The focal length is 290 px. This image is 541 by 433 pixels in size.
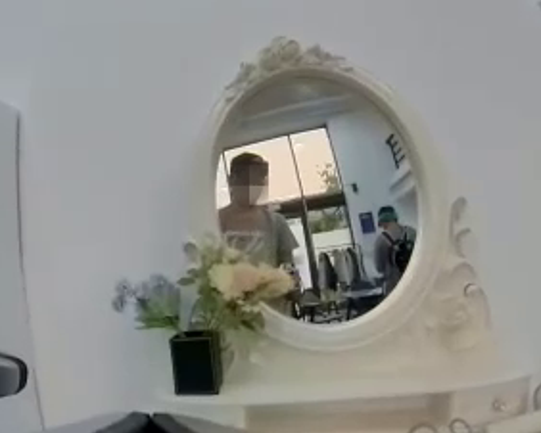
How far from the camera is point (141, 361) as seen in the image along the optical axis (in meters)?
0.657

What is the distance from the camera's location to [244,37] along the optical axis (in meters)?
0.789

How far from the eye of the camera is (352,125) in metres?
0.751

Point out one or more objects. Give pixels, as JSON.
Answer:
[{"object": "oval mirror", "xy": [323, 196]}]

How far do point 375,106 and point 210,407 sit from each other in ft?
2.492

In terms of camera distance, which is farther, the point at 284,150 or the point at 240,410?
the point at 284,150

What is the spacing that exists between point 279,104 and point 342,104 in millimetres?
154

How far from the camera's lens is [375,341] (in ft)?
1.964

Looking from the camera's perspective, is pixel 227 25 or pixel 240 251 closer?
pixel 240 251

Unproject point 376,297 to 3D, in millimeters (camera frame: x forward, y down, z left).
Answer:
(674, 174, -247)

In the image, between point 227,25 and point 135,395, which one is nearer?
point 135,395

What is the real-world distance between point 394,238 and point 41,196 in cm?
108.0

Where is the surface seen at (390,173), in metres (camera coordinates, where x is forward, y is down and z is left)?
(0.726, -0.103, -0.282)

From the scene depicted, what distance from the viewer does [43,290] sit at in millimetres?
744

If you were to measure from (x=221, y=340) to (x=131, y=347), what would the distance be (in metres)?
0.288

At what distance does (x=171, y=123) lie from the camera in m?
0.771

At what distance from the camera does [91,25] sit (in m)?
0.915

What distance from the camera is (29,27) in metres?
1.013
